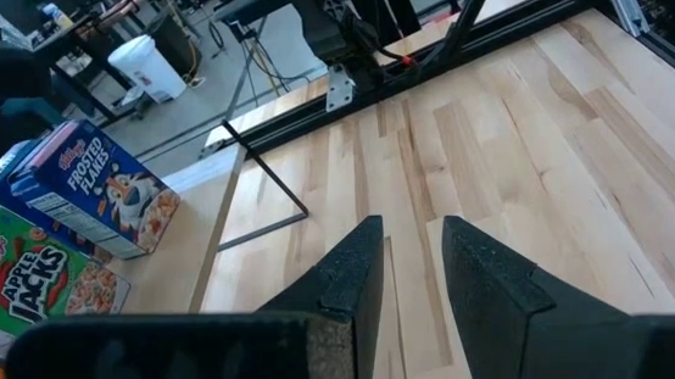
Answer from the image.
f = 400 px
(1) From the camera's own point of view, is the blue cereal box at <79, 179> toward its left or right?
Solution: left
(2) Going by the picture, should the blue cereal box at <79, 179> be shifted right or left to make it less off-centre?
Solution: right
